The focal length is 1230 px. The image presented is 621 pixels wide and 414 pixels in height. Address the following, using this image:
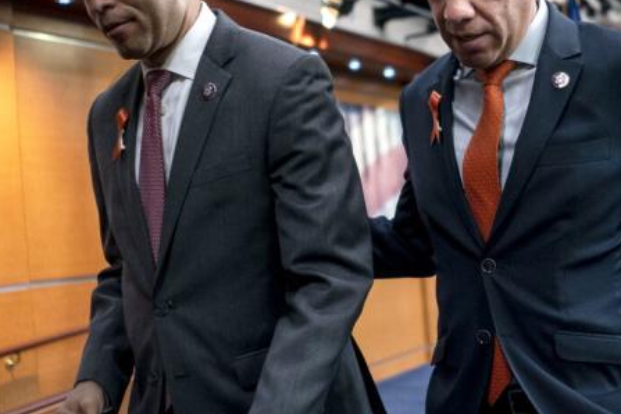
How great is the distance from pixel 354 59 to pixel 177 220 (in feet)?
26.0

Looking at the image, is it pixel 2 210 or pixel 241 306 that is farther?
pixel 2 210

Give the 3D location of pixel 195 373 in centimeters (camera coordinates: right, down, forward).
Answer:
(-16, 24, 178)

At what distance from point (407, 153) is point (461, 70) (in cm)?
19

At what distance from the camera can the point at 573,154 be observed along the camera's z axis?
5.84ft

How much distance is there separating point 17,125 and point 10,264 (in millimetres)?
734

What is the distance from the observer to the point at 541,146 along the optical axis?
5.86 ft

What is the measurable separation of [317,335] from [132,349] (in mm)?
412

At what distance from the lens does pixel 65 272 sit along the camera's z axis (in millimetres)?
6782

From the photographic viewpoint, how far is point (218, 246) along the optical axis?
70.4 inches

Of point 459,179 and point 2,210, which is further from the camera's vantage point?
point 2,210

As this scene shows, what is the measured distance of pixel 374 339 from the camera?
1038cm

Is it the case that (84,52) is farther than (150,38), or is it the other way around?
(84,52)

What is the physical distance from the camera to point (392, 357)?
10804 millimetres

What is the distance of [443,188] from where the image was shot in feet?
6.17

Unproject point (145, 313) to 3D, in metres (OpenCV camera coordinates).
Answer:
(-0.25, 0.16, 1.88)

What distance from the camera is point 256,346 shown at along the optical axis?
1.79 meters

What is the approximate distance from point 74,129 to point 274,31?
184 cm

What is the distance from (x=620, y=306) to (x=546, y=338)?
118mm

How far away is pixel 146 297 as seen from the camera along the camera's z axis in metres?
1.87

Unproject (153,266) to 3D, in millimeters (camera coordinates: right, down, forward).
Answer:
(-231, 87, 1846)
